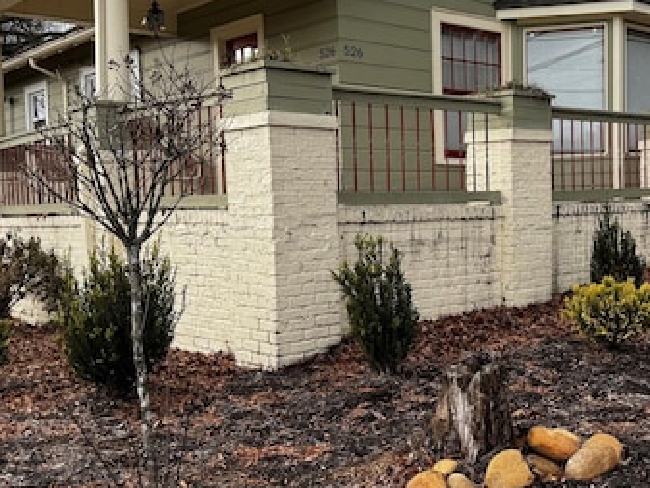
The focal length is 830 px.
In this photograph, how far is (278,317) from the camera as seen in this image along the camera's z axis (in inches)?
241

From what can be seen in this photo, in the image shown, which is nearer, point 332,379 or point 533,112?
point 332,379

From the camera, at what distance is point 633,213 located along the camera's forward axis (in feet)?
28.8

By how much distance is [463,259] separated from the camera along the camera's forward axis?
24.0 feet

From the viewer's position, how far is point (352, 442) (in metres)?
4.23

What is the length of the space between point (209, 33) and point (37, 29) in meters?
13.4

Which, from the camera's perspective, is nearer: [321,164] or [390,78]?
[321,164]

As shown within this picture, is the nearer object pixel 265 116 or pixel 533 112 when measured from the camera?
pixel 265 116

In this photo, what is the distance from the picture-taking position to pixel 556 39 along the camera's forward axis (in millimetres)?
10642

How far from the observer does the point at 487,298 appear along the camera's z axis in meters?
7.46

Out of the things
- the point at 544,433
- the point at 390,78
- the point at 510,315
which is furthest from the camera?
the point at 390,78

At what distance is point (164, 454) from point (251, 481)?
71 centimetres

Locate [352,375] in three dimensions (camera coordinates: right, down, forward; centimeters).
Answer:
(19, 91, 577)

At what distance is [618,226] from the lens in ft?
26.1

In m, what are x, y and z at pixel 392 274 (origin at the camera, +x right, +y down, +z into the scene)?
(0.47, 0.21, 5.75)

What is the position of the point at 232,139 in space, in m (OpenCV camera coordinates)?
(-0.67, -0.77, 6.32)

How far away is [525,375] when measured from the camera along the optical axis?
527cm

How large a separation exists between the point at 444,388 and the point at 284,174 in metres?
2.77

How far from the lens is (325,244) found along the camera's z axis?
636 cm

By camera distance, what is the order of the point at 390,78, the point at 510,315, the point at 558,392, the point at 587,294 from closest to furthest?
the point at 558,392 → the point at 587,294 → the point at 510,315 → the point at 390,78

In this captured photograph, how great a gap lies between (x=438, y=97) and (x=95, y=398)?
144 inches

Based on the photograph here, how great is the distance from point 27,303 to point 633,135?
7.65 m

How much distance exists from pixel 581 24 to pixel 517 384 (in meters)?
6.92
